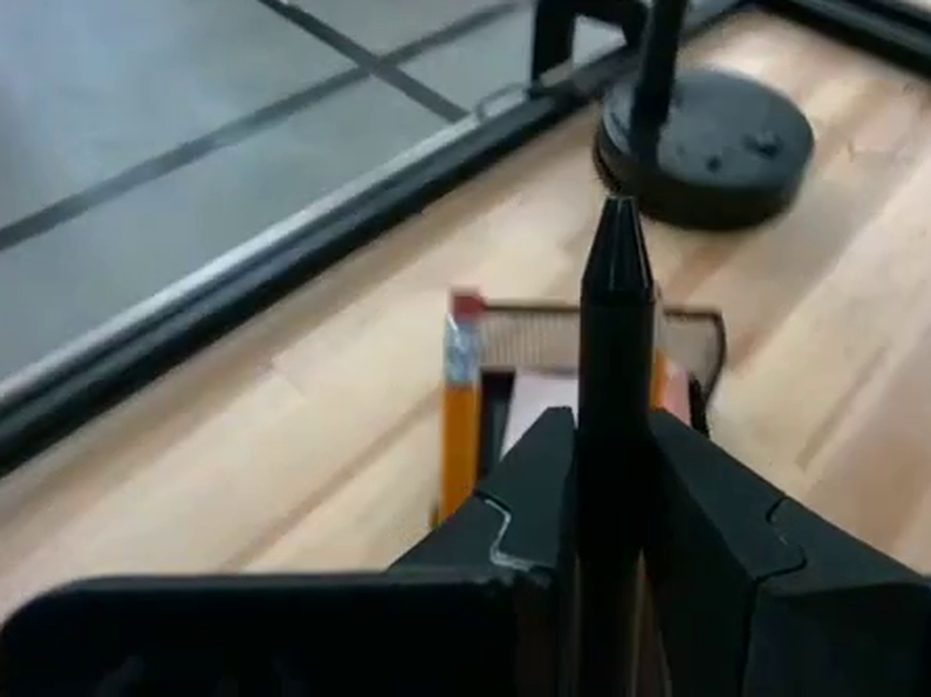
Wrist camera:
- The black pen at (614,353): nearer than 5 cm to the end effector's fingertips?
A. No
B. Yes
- B
